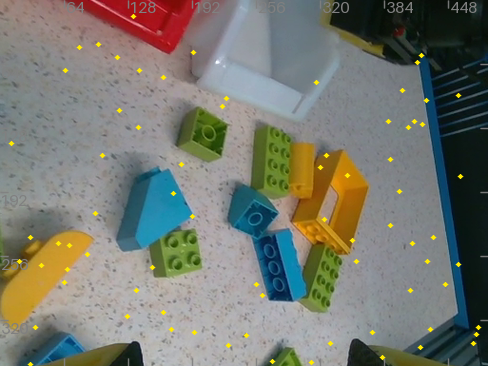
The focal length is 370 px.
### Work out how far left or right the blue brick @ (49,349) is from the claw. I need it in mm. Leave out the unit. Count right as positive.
-112

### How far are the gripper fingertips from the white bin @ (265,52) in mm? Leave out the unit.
369

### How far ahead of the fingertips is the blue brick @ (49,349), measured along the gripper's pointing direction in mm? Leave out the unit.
85

